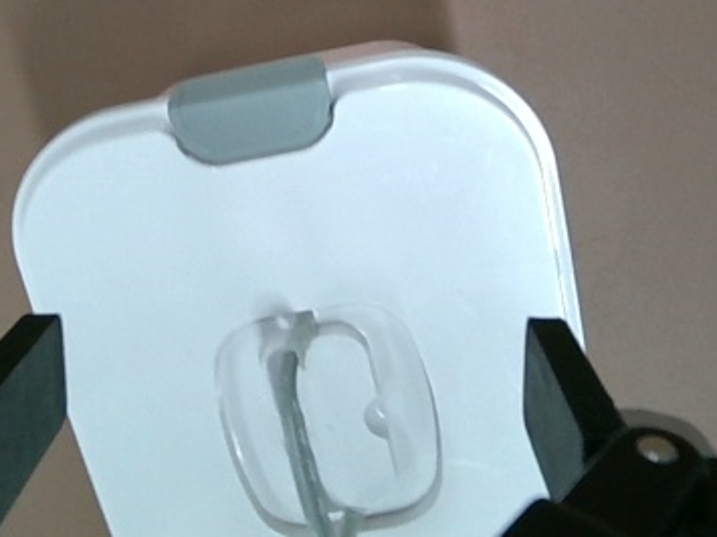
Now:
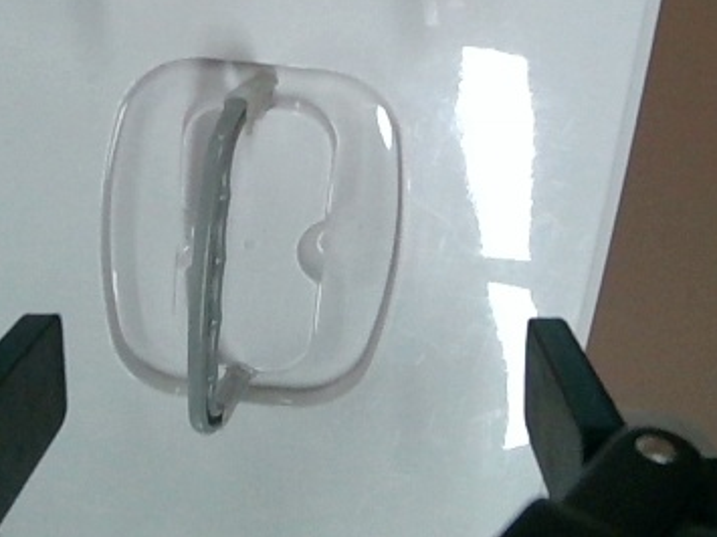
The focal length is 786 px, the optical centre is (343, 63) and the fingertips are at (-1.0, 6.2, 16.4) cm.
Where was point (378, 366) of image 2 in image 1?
[449, 480]
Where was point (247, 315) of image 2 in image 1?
[344, 474]
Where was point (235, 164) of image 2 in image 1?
[302, 378]
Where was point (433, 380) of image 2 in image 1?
[492, 481]
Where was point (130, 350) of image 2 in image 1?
[270, 514]
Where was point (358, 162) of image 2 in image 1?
[387, 350]
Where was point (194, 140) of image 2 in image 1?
[270, 369]
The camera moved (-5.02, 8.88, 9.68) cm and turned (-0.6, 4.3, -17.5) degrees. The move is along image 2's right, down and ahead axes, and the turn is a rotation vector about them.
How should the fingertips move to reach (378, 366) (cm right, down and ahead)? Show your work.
Same point in image 1: (449, 480)
Lens distortion: small
With the camera's turn undone = (449, 480) rotated by (0.6, -4.3, 17.5) degrees = (262, 473)
Shift in x = 262 - 378 = -116 px
Pixels from centre = 262 - 343 = -81 px
Depth = (focal length × move right - pixels from centre × move ahead) / shift = (786 × (-5.02) - (-81) × 9.68) / (-116) = (-3945.72 - (-784.08)) / (-116) = -3161.64 / (-116) = 27.3 cm
Right of the camera = (x - centre x) × depth / focal length = (378 - 343) × 27.3 / 786 = 1.2 cm
Down from the camera = (y - centre y) × depth / focal length = (366 - 63) × 27.3 / 786 = 10.5 cm
Offset = (right, down, depth) - fingertips = (1.2, 10.5, 27.3) - (-1.0, 6.2, 16.4) = (2.2, 4.3, 10.9) cm
If I closed now, would that point be between the fingertips? no
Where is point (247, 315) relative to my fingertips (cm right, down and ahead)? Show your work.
Same point in image 1: (344, 474)
Lens distortion: small
With the camera's turn undone = (344, 474) rotated by (0.6, -4.3, 17.5) degrees = (163, 439)
Shift in y = 439 - 315 = 124 px
Pixels from centre = 439 - 63 = 376 px
Depth = (focal length × move down - pixels from centre × move ahead) / shift = (786 × 8.88 - 376 × 9.68) / 124 = (6979.68 - 3639.68) / 124 = 3340 / 124 = 26.9 cm
Right of the camera = (x - centre x) × depth / focal length = (247 - 343) × 26.9 / 786 = -3.3 cm
Down from the camera = (y - centre y) × depth / focal length = (315 - 63) × 26.9 / 786 = 8.6 cm
Offset = (right, down, depth) - fingertips = (-3.3, 8.6, 26.9) - (-1.0, 6.2, 16.4) = (-2.3, 2.4, 10.5) cm
If I closed now, would that point be between the fingertips? no
